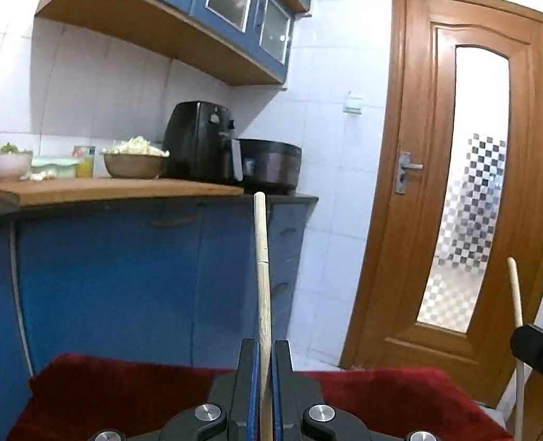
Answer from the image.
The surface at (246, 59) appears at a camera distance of 118.2 centimeters.
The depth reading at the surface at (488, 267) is 114.0 centimeters.
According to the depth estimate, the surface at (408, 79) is 124.1 centimeters from the camera.
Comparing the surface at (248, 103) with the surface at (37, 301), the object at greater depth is the surface at (248, 103).
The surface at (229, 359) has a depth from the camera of 102.8 centimeters.
